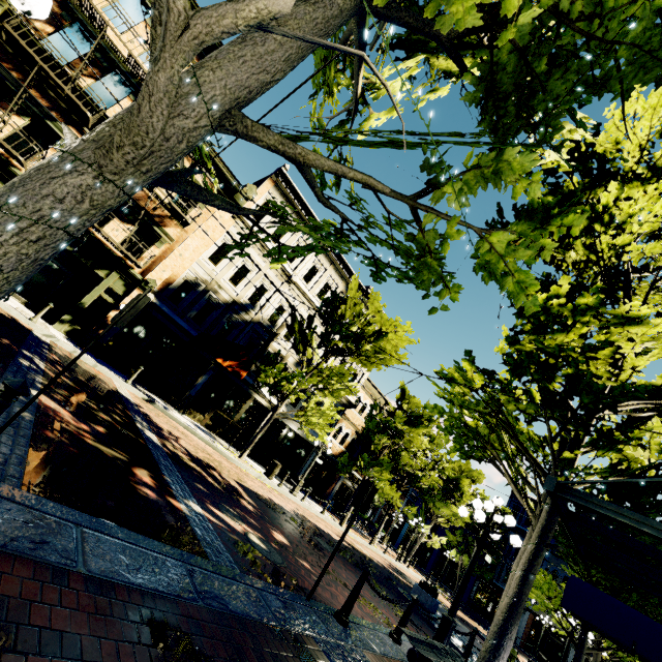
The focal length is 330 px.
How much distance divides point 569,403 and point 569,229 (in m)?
6.00

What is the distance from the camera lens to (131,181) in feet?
5.33

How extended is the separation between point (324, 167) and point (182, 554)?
440 centimetres

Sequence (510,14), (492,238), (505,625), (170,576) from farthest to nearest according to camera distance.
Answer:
(505,625) → (170,576) → (492,238) → (510,14)

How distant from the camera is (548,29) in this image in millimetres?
2430

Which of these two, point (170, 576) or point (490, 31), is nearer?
point (490, 31)

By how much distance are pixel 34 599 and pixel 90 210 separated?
250cm

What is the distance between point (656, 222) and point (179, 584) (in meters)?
11.6

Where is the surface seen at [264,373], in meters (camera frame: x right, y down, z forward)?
(-3.22, 2.07, 15.98)

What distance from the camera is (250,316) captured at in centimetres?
1994

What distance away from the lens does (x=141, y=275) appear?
1578 cm

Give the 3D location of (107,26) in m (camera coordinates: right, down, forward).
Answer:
(-8.85, -12.04, 13.09)

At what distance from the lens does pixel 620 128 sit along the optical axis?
979 cm

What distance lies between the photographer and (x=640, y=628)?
10.7 m

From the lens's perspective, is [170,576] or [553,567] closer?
[170,576]

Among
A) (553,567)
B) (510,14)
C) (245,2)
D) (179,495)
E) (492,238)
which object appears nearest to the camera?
(245,2)

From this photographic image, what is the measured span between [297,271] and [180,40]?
68.2 feet

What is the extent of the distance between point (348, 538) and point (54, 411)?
1740 cm

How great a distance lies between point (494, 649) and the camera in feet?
23.0

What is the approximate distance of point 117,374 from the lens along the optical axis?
14492mm

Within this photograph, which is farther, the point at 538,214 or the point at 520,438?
the point at 520,438

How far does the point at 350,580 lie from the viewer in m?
9.33

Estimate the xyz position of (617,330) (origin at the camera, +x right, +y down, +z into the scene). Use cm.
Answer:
(533, -1, 616)
